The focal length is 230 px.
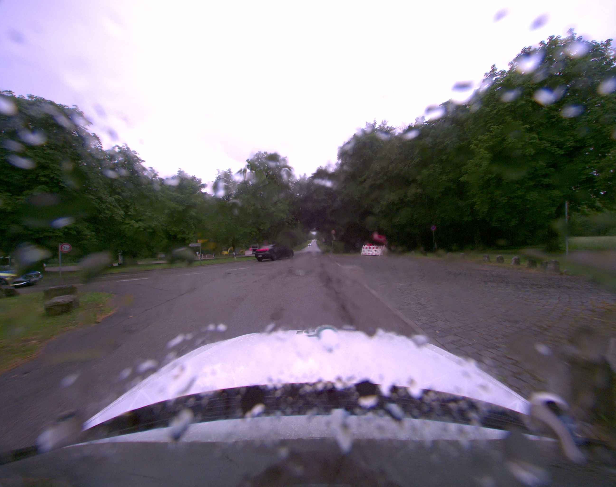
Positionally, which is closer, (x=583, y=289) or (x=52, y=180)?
(x=583, y=289)

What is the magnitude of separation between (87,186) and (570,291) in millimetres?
35291

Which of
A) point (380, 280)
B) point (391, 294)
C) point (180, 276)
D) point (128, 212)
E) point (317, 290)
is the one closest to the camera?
point (391, 294)

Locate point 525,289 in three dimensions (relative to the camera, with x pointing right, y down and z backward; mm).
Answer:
(6363, 1321, -6626)

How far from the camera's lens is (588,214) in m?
22.9

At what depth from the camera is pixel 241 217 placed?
3590 centimetres

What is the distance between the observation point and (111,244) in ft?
99.7

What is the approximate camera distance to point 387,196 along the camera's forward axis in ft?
96.2

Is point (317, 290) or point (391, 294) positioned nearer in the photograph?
point (391, 294)

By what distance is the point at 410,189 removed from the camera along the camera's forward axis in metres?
28.5

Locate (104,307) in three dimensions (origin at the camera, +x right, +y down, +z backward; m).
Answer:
(-5.74, 1.78, -6.63)

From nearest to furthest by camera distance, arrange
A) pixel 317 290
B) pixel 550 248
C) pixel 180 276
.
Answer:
pixel 317 290 < pixel 180 276 < pixel 550 248

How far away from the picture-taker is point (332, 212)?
3374cm

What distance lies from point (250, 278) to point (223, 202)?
27446 mm

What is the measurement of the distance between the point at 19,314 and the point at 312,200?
96.7 ft

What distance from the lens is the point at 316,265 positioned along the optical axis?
15.2 m

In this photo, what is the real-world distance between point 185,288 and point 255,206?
26450 mm

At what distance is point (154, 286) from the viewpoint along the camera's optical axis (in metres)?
10.9

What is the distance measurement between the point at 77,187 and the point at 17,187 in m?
3.44

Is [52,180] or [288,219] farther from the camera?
[288,219]

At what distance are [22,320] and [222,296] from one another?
4.52 m

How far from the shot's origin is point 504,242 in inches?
1247

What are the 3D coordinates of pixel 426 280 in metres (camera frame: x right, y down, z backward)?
(4.48, 1.36, -8.61)
